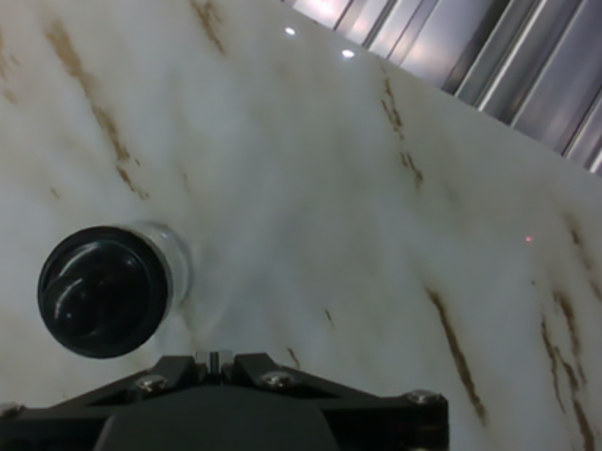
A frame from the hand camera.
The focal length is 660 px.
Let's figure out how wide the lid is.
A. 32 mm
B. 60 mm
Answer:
B
